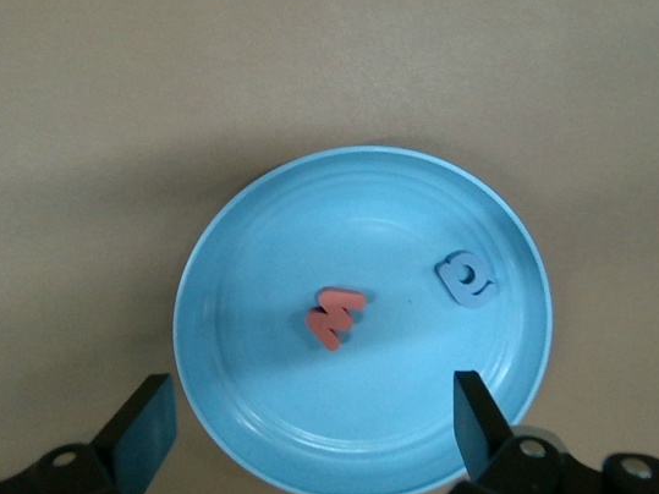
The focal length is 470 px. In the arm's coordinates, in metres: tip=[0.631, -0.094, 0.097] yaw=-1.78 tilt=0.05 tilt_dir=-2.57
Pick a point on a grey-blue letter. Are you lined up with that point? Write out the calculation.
Grey-blue letter: at (466, 281)
Spot straight below the gripper: (317, 288)
Gap right in the image ≈ 0.081 m
Gap up in the image ≈ 0.002 m
Image right, in the arm's axes = (cos(yaw), sin(yaw)) = (cos(-1.78), sin(-1.78)) = (-0.208, -0.978)
Image up, in the arm's axes = (-sin(yaw), cos(yaw)) = (0.978, -0.208)
Move = gap right * image right + gap up * image up = 0.081 * (-0.208, -0.978) + 0.002 * (0.978, -0.208) = (-0.015, -0.080) m
Target = tip + move = (0.631, -0.094) + (-0.015, -0.080) = (0.616, -0.174) m
Distance to move = sqrt((-0.015)^2 + (-0.080)^2) = 0.081 m
Lined up (within 0.02 m)? 0.081 >= 0.02, so no
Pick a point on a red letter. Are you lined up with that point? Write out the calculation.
Red letter: at (338, 318)
Spot straight below the gripper: (317, 288)
Gap right in the image ≈ 0.010 m
Gap up in the image ≈ -0.015 m
Image right, in the arm's axes = (cos(yaw), sin(yaw)) = (cos(-1.78), sin(-1.78)) = (-0.208, -0.978)
Image up, in the arm's axes = (-sin(yaw), cos(yaw)) = (0.978, -0.208)
Move = gap right * image right + gap up * image up = 0.010 * (-0.208, -0.978) + (-0.015) * (0.978, -0.208) = (-0.017, -0.007) m
Target = tip + move = (0.631, -0.094) + (-0.017, -0.007) = (0.614, -0.101) m
Distance to move = sqrt((-0.017)^2 + (-0.007)^2) = 0.018 m
Lined up (within 0.02 m)? 0.018 < 0.02, so yes
